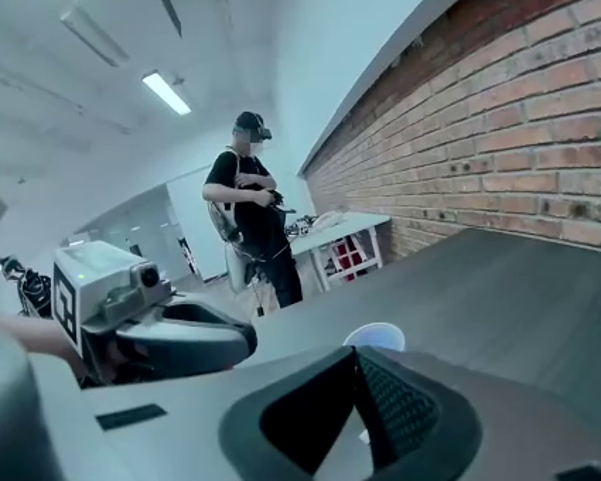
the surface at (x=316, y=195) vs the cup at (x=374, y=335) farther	surface at (x=316, y=195)
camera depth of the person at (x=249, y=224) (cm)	138.4
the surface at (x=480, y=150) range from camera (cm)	45.8
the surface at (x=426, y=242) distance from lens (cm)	90.1
